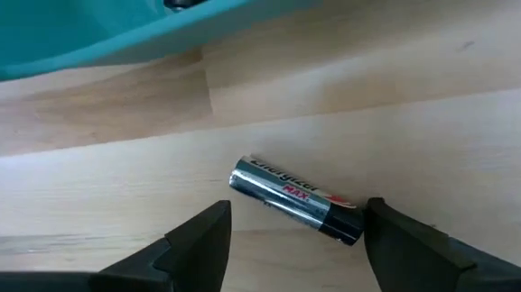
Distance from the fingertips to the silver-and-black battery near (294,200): sixteen millimetres.
